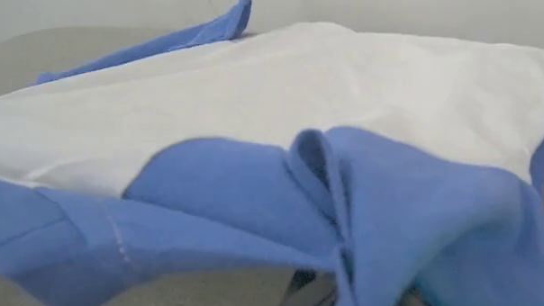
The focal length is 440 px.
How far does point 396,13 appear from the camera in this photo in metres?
0.56

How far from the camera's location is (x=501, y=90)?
0.862ft

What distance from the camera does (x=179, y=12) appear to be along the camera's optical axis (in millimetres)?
733

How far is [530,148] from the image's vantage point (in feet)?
0.73

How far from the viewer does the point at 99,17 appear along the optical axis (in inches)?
32.21

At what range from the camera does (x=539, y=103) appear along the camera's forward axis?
24.9 cm

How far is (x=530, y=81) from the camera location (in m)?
0.27

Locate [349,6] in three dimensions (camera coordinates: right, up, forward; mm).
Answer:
(104, 195, 587)

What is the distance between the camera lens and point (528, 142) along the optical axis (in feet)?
0.74

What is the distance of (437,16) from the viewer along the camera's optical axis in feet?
1.76
